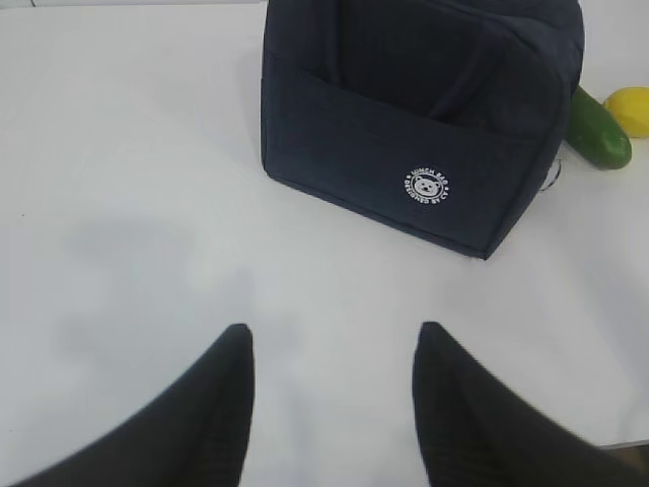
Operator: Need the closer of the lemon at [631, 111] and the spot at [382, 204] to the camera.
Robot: the spot at [382, 204]
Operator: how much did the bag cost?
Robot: Can't tell its price from the photo.
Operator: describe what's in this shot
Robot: A dark navy bag with a round white bear logo sits on a white surface, with a green and a yellow item partly visible behind it on the right and two dark gripper fingers at the bottom.
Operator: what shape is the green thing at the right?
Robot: long with a rounded end
